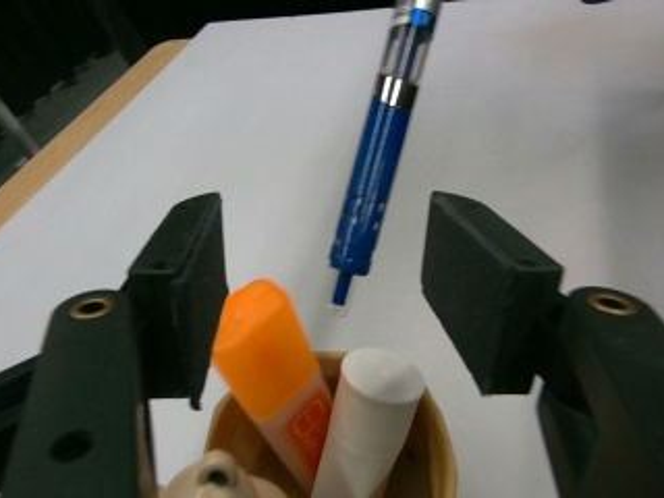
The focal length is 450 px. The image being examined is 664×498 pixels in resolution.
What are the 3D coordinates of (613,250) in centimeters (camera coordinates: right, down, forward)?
(15.1, 0.1, 25.5)

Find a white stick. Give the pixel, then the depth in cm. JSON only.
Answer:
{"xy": [372, 422], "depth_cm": 12.8}

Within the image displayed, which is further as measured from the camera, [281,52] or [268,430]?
[281,52]

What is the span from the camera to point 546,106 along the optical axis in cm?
34.5

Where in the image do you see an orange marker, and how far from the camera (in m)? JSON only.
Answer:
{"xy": [270, 368], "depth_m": 0.122}

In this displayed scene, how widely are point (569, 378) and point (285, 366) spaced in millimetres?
73

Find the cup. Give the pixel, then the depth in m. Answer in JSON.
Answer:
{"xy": [436, 459], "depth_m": 0.139}

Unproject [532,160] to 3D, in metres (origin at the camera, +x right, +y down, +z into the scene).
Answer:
(0.132, -0.059, 0.311)

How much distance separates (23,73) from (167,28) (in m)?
1.18

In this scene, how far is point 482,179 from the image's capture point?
0.31m

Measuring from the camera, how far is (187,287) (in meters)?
0.08

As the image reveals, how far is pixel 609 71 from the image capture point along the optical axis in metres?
0.36

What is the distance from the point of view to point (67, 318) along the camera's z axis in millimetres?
69

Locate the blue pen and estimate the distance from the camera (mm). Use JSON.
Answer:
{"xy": [374, 171], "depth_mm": 114}

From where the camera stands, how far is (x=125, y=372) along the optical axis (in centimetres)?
5.8

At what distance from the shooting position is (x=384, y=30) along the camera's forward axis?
47.9 centimetres

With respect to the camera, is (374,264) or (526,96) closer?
(374,264)

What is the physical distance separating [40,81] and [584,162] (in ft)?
8.05

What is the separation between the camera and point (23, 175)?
0.46 m

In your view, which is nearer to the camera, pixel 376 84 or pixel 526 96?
pixel 376 84

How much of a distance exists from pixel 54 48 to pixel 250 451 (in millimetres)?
2553
